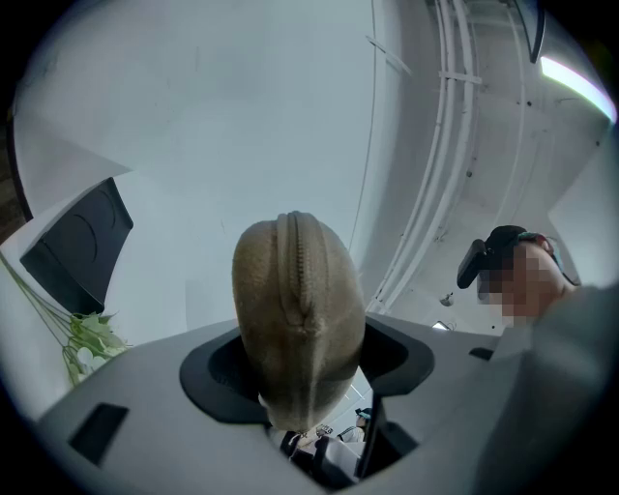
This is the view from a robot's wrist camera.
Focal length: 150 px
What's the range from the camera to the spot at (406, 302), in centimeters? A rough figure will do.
255 centimeters

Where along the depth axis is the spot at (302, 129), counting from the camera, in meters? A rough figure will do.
0.64 meters

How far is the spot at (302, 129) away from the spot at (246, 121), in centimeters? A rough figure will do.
29 centimeters

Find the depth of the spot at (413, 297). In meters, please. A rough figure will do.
2.45 meters

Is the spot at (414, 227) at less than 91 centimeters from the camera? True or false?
false

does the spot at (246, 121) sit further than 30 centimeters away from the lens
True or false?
true

